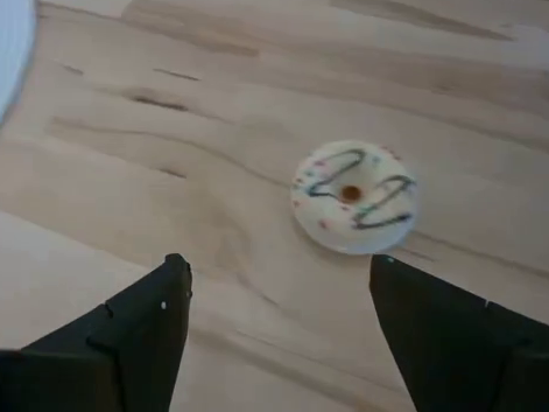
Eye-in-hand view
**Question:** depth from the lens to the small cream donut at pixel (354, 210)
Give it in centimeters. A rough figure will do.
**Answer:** Roughly 14 cm.

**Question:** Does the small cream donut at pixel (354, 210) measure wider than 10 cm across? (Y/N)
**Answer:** N.

